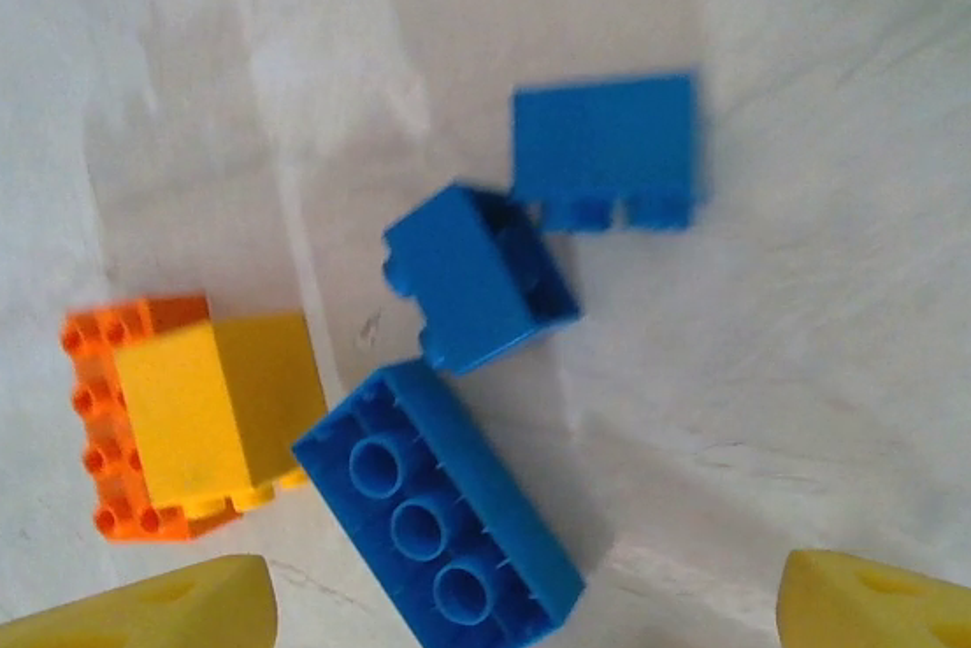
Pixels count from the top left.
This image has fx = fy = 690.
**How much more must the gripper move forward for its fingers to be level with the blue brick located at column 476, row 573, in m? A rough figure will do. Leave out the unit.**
0.04

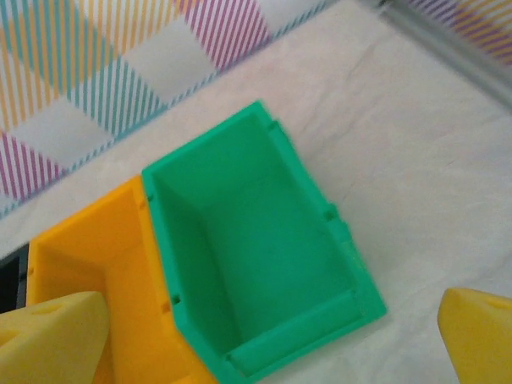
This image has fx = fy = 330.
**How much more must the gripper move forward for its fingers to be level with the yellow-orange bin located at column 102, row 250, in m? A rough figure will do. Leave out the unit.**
0.20

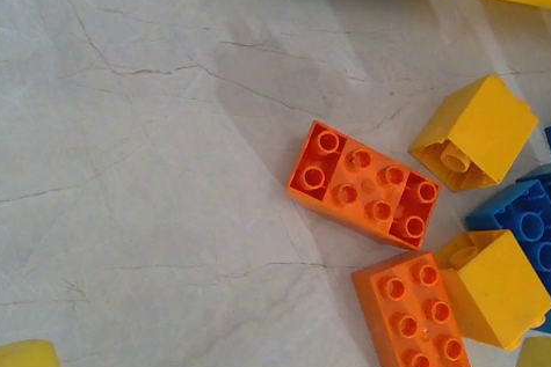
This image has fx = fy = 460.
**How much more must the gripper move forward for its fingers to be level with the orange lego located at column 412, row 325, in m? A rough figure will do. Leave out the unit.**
0.07

